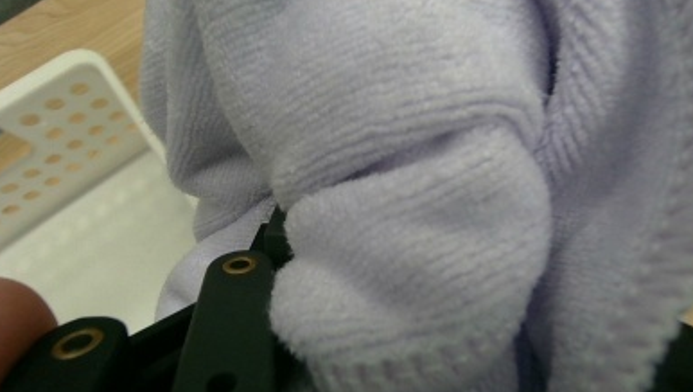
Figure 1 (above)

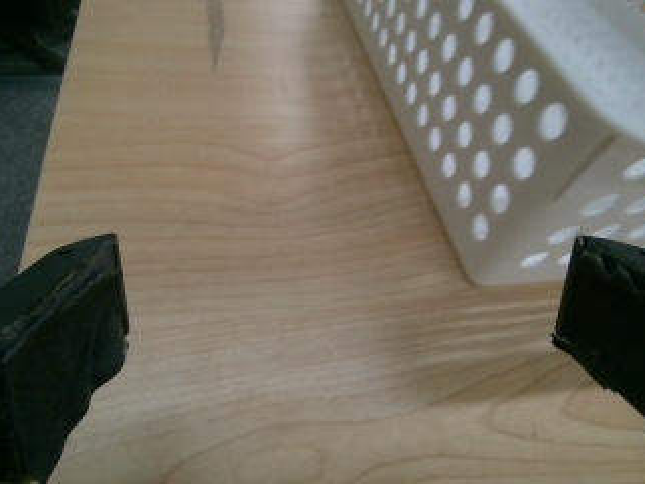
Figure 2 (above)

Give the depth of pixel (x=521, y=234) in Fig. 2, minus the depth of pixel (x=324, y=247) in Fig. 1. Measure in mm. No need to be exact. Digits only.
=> 72
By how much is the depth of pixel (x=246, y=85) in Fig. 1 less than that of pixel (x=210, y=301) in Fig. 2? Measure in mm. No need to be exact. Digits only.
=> 75
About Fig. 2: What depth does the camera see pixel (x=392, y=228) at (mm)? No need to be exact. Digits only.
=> 178
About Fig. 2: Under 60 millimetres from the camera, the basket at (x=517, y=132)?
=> no
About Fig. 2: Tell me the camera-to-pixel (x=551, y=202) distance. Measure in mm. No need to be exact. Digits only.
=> 122
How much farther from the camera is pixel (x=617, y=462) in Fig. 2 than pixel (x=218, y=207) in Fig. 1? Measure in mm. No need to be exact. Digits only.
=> 31
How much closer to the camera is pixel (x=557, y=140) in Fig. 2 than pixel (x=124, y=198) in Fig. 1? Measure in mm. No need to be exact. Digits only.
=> 154
